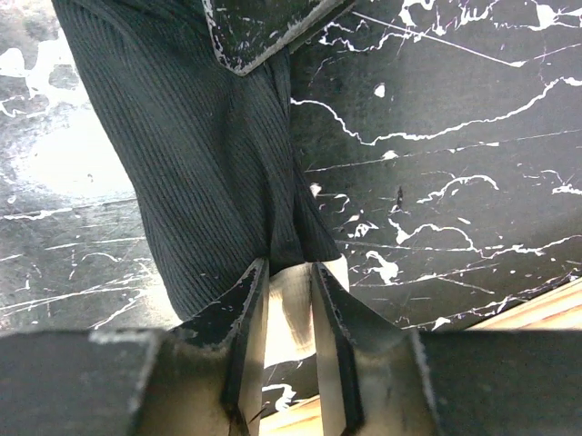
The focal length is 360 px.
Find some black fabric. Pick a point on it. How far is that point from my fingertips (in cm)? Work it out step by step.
Where the fingertips would meet: pixel (290, 268), depth ≈ 14.9 cm
Black fabric: pixel (198, 132), depth ≈ 11.8 cm
Ahead = object depth - fingertip depth = 11.8 - 14.9 = -3.1 cm
Right of the fingertips ≈ -3.0 cm
Down from the fingertips ≈ -4.9 cm
Straight-line distance = sqrt(ahead^2 + right^2 + down^2) = sqrt((-3.1)^2 + (-3.0)^2 + (-4.9)^2) = 6.5 cm
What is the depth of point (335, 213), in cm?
15.9
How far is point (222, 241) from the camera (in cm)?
13.1
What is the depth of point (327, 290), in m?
0.107
